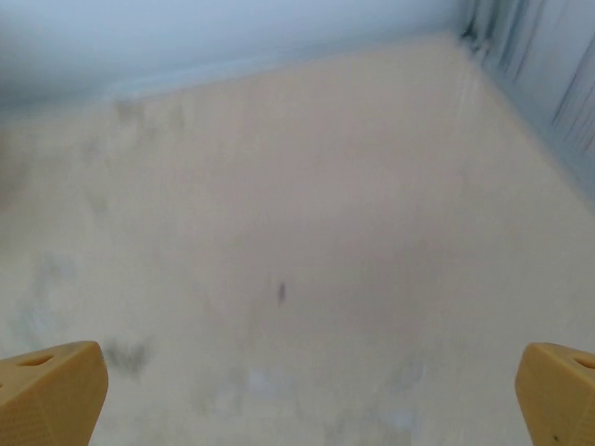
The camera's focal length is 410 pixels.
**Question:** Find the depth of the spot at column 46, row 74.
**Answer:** 18.7 in.

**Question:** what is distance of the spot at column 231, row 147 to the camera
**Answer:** 13.6 in.

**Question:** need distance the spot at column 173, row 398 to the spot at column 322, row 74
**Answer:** 11.9 in.

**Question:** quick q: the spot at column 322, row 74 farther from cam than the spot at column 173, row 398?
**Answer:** Yes.

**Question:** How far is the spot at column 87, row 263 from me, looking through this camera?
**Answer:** 11.4 in.

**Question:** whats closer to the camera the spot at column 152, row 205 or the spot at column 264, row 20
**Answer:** The spot at column 152, row 205.

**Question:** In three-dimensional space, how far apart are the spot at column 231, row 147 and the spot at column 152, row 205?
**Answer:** 3.2 in.

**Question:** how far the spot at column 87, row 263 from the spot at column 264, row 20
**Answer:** 13.4 in.

